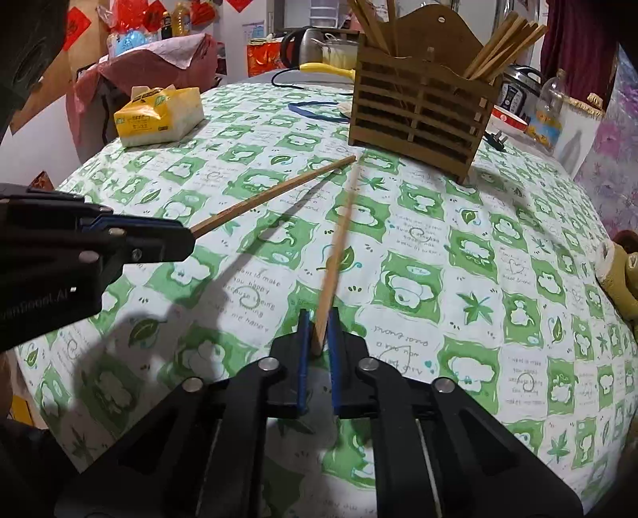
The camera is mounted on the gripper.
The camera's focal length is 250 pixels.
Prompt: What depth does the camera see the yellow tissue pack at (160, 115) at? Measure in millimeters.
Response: 229 millimeters

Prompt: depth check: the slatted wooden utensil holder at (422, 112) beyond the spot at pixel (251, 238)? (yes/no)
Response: Yes

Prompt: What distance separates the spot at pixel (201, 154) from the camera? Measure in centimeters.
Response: 23.5 centimeters

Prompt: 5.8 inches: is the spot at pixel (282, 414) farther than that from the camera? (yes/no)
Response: No

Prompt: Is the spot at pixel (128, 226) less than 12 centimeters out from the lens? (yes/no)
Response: Yes

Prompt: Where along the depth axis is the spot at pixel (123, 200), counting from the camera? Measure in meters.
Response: 0.185 meters

